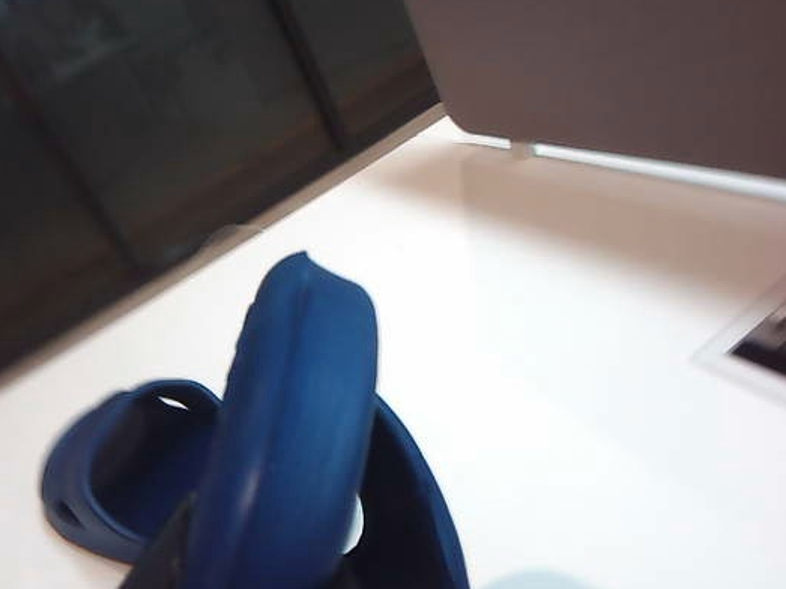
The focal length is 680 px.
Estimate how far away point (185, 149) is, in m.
2.91
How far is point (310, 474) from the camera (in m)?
0.08
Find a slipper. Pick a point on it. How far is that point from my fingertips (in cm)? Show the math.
Where the fingertips would meet: at (252, 508), depth ≈ 9.6 cm
Slipper: at (122, 469), depth ≈ 46.8 cm
Forward = object depth - fingertip depth = 46.8 - 9.6 = 37.2 cm
Right of the fingertips ≈ -12.4 cm
Down from the fingertips ≈ 11.8 cm
Distance = sqrt(forward^2 + right^2 + down^2) = sqrt(37.2^2 + (-12.4)^2 + 11.8^2) = 40.9 cm
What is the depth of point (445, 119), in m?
0.87
